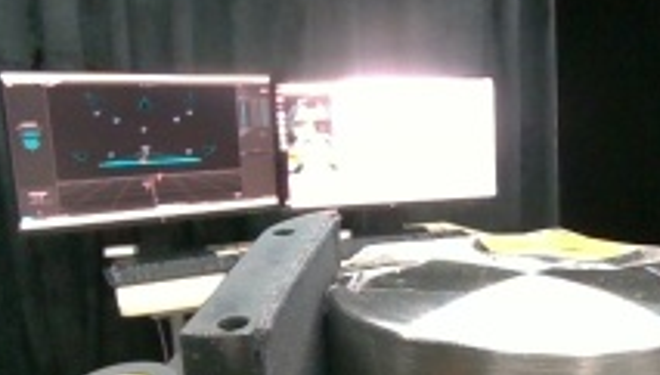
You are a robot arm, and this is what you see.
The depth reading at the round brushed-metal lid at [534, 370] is 7 centimetres.
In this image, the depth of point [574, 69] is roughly 148 centimetres.
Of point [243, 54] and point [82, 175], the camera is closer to point [82, 175].
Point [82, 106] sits 190 centimetres from the camera.
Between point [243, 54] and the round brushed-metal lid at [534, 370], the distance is 225 centimetres.
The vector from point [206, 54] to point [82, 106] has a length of 46 centimetres.
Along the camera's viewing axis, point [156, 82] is 198 centimetres out.
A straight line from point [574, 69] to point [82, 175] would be 128 centimetres long.
